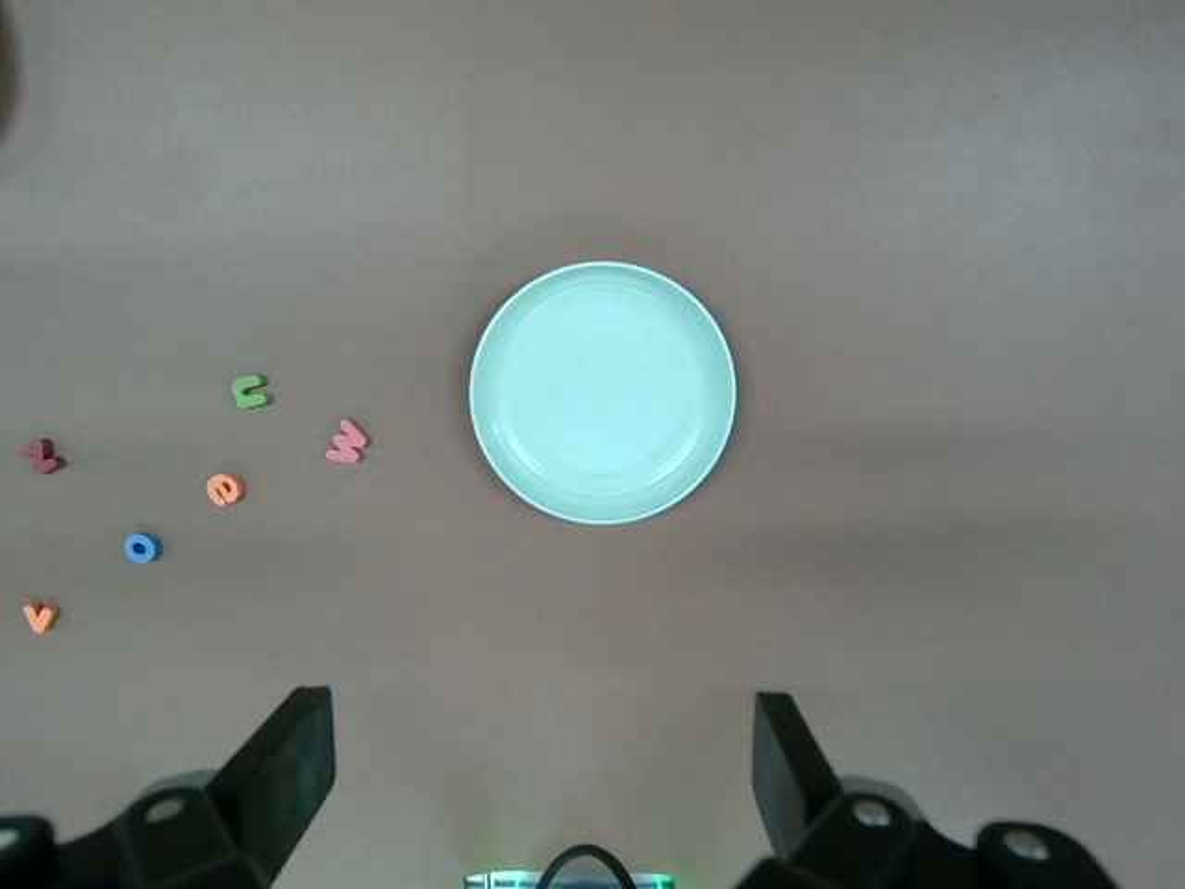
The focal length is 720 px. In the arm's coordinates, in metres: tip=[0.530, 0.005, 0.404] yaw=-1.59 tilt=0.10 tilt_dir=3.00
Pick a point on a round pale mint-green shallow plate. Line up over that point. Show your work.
Round pale mint-green shallow plate: at (602, 380)
Going straight down, the gripper lands at: (584, 413)
Error right in the picture ≈ 0.014 m
Error up in the picture ≈ 0.026 m
Picture right, in the arm's axes = (cos(yaw), sin(yaw)) = (cos(-1.59), sin(-1.59)) = (-0.019, -1.000)
Picture up, in the arm's axes = (-sin(yaw), cos(yaw)) = (1.000, -0.019)
Move = error right × picture right + error up × picture up = 0.014 × (-0.019, -1.000) + 0.026 × (1.000, -0.019) = (0.026, -0.014) m
New position = tip + move = (0.530, 0.005) + (0.026, -0.014) = (0.556, -0.009) m
Distance to move = √(0.026² + (-0.014)²) = 0.030 m
Lined up before the move (within 0.02 m)? 0.030 ≥ 0.02, so no
